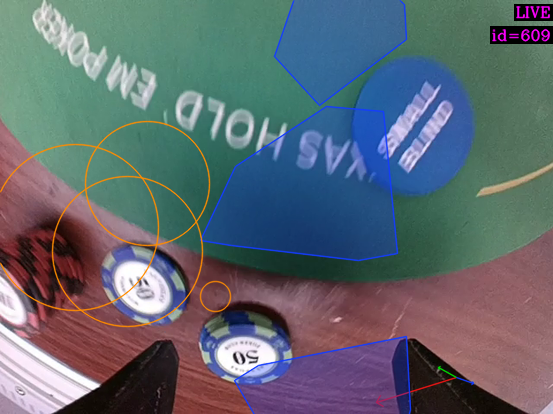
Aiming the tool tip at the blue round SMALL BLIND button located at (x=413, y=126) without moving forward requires 0.043m right and 0.075m up.
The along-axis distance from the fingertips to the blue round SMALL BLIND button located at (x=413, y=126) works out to 0.031m.
